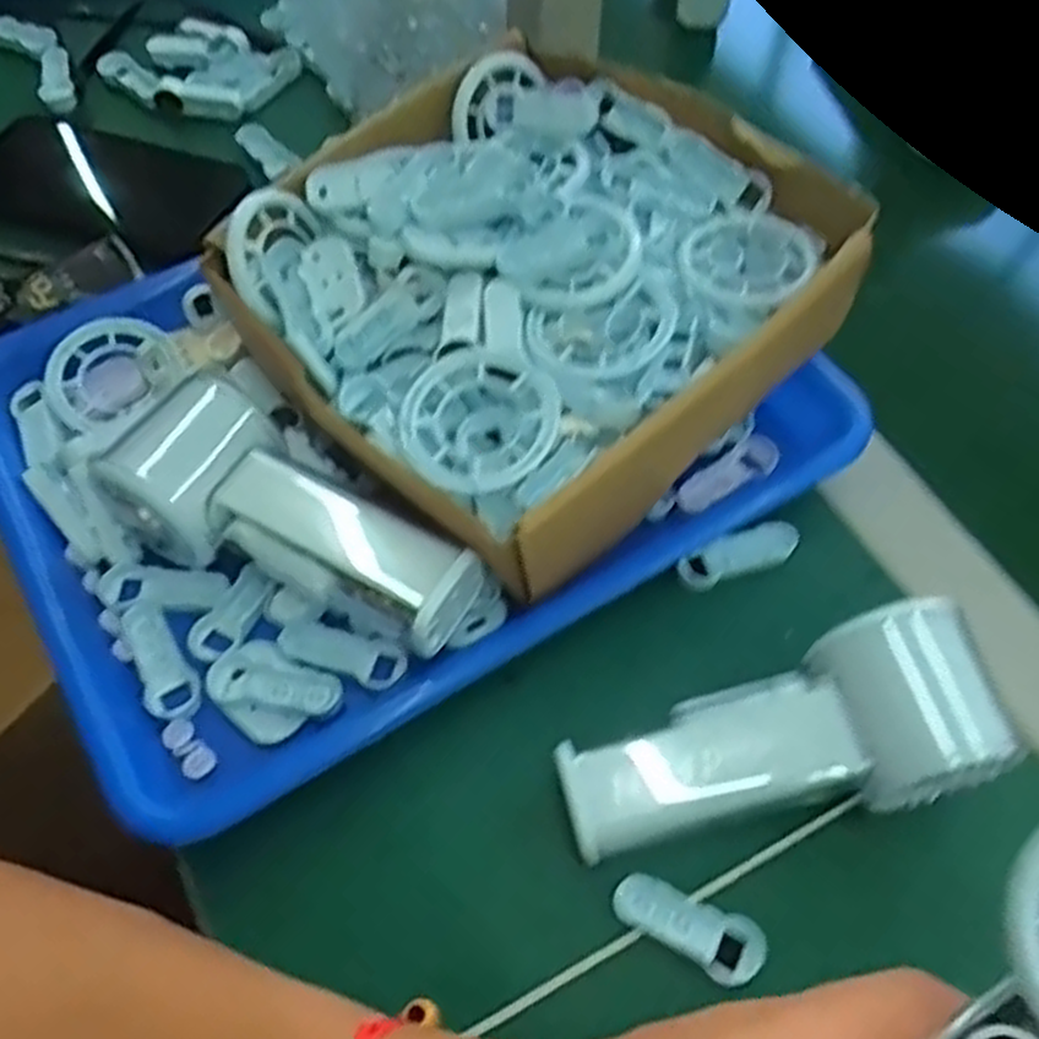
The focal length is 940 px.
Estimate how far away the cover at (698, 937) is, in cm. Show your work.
Opposite edges: (621, 880), (760, 969)
True size: about 5.6 cm
Size in pixels = sqrt((760 - 621)^2 + (969 - 880)^2) = 165 px
Distance = focal length * true size / size in pixels = 940 * 5.6 / 165 = 31.9 cm
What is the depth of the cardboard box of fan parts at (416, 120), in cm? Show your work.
Opposite edges: (368, 473), (739, 114)
True size: about 21.7 cm
Size in pixels = sqrt((739 - 368)^2 + (473 - 114)^2) = 516 px
Distance = focal length * true size / size in pixels = 940 * 21.7 / 516 = 39.5 cm
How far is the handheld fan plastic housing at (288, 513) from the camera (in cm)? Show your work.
Opposite edges: (134, 425), (444, 647)
True size: about 14.8 cm
Size in pixels = sqrt((444 - 134)^2 + (647 - 425)^2) = 381 px
Distance = focal length * true size / size in pixels = 940 * 14.8 / 381 = 36.5 cm
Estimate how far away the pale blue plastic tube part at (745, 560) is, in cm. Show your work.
Opposite edges: (678, 575), (800, 534)
True size: about 5.3 cm
Size in pixels = sqrt((800 - 678)^2 + (575 - 534)^2) = 129 px
Distance = focal length * true size / size in pixels = 940 * 5.3 / 129 = 38.6 cm
